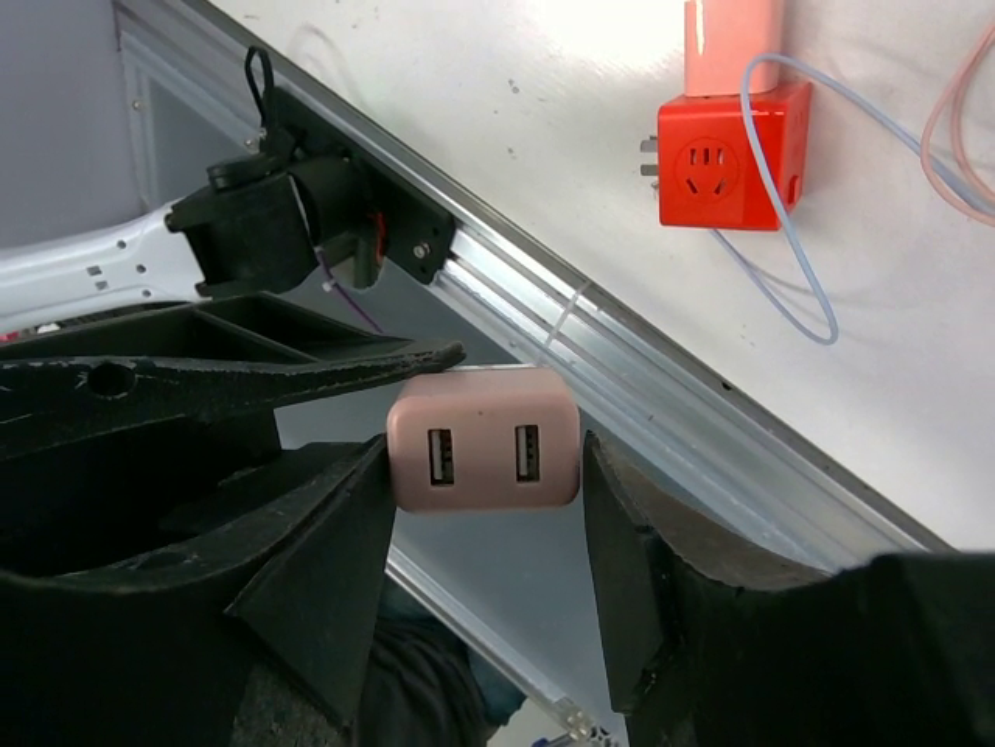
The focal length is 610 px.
**To bring the red socket block @ 709,175 into line with the stationary gripper, toward which side of the picture should it be moved? Return JSON.**
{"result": "left"}

**Answer right or left: which side of the pink plug block @ 726,31 is the gripper on in the image? Return JSON.**
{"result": "left"}

**Starting at the pink plug block @ 726,31 in the picture, would you move down or up to reach the red socket block @ 709,175? Return JSON.**
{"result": "down"}

